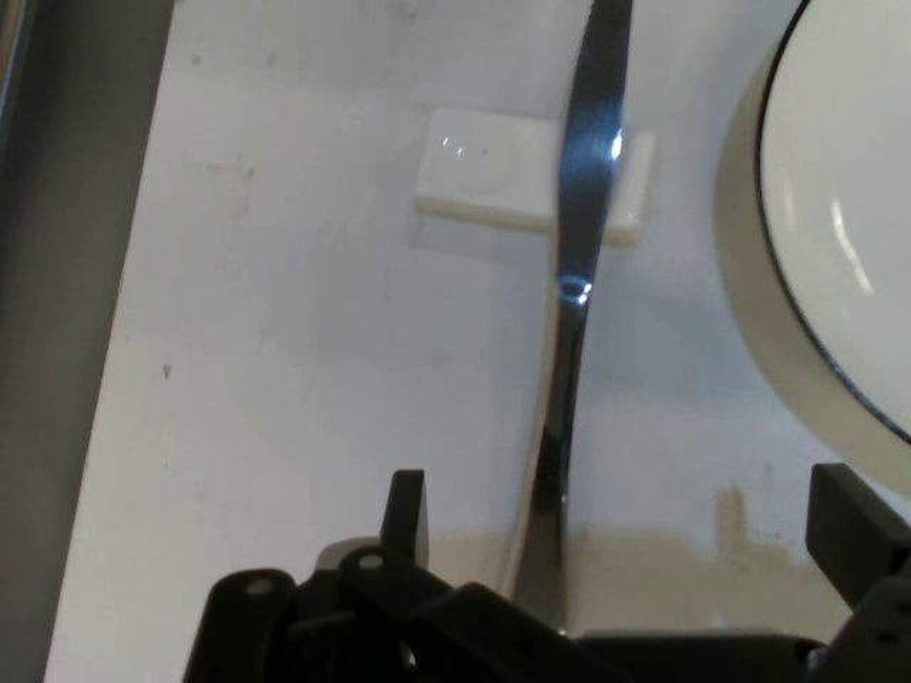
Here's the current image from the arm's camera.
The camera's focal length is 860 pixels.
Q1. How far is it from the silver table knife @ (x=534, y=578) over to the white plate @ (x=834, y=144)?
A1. 15.2 cm

